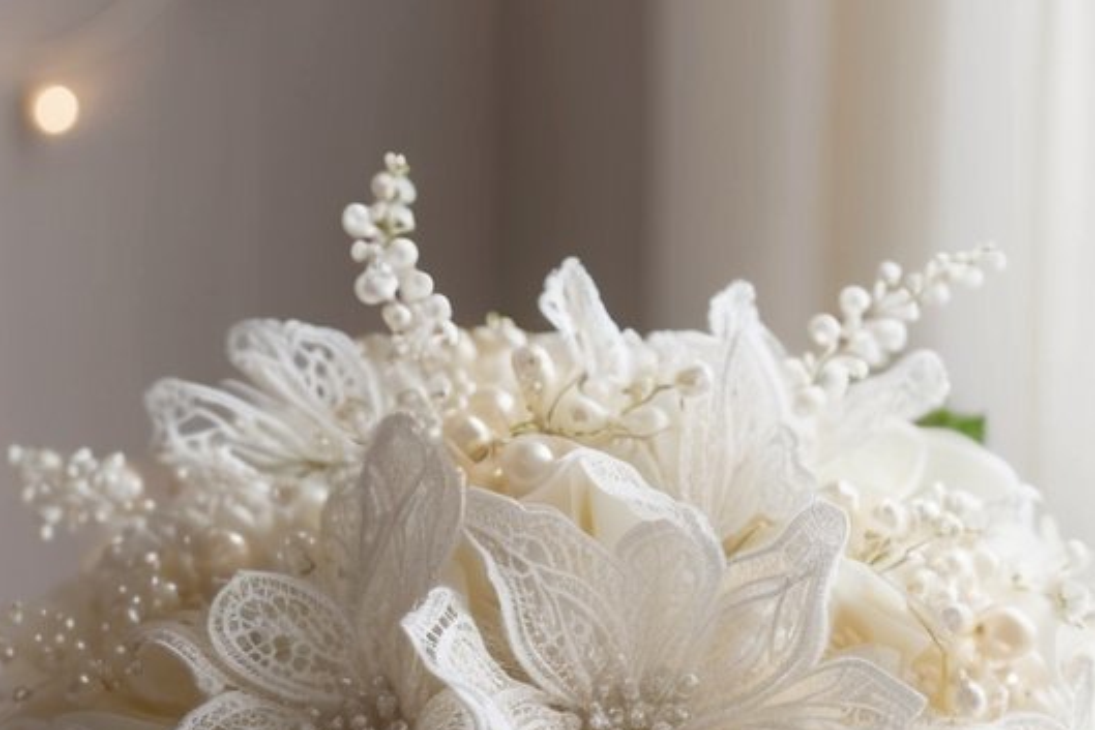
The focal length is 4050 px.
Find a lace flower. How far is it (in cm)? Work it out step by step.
Position in the image: (659, 664)
Edge pixels: (406, 625), (915, 700)
Size in the image = sqrt((915 - 406)^2 + (700 - 625)^2) = 514 px
True size: about 8.9 cm
Distance from the camera = focal length * true size / size in the image = 4050 * 8.9 / 514 = 70.1 cm
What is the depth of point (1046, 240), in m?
1.237
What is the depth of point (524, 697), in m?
0.696
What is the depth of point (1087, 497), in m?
1.236
